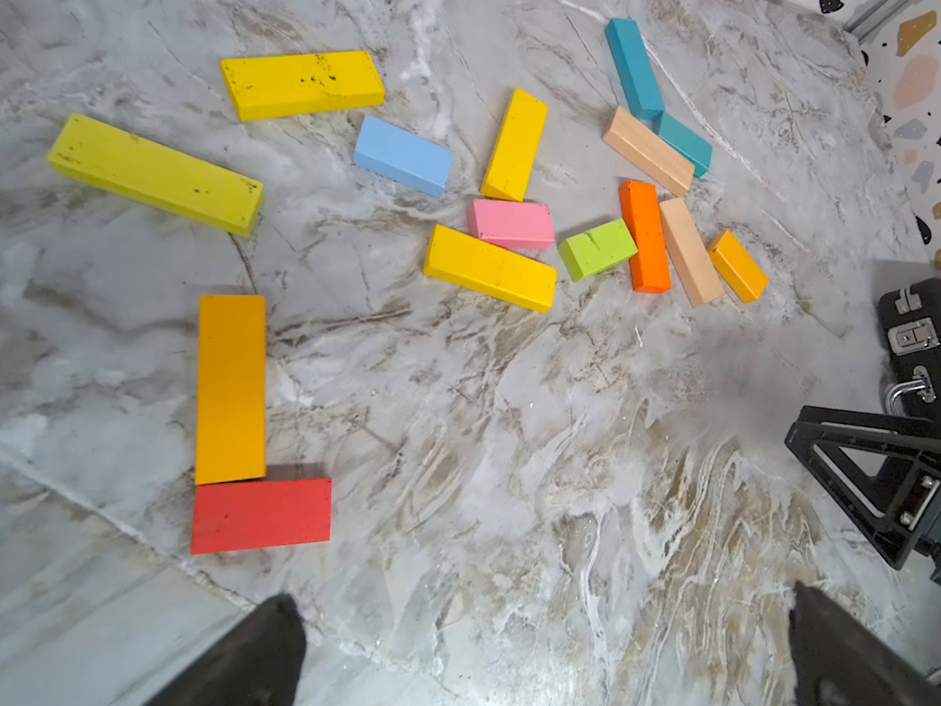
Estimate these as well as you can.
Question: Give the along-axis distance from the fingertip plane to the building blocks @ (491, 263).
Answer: Around 25.8 centimeters to go.

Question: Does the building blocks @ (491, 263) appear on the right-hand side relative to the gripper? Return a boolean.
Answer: false

